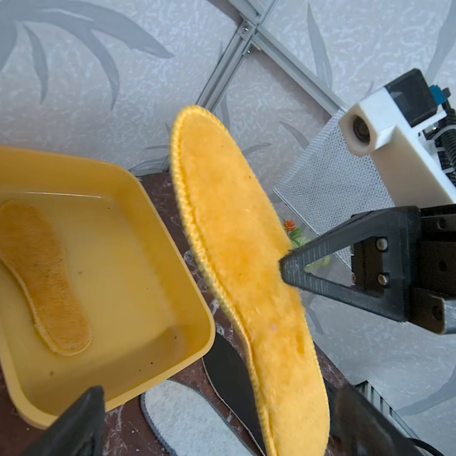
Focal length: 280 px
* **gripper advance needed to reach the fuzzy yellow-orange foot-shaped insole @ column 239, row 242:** 8.3 cm
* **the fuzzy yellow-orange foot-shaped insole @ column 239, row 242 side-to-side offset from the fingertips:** right 1.0 cm
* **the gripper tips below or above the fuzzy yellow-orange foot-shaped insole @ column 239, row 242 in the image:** below
